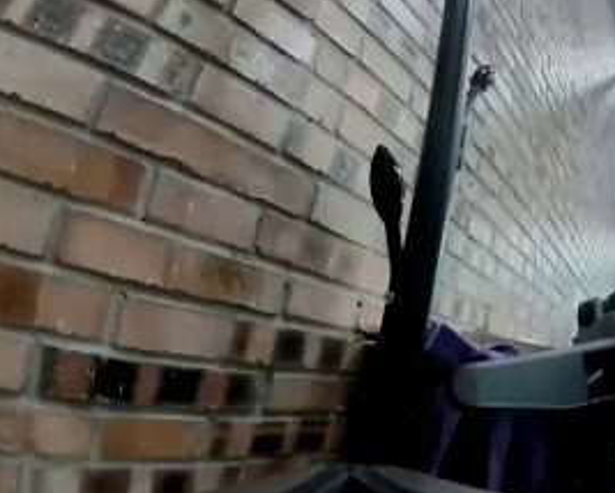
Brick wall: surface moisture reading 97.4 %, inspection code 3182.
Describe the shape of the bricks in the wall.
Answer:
Rectangular
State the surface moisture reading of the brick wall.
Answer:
The surface moisture reading of the brick wall is 97.4 %.
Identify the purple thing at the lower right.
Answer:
It looks like purple straps or folded fabric, though I can't tell what it belongs to.
Okay, the pole near (445,100) versus the spot near (388,196): which one's closer to the camera?
Answer:
The spot near (388,196), I think.
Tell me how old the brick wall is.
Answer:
I can't tell the wall's age from this photo.
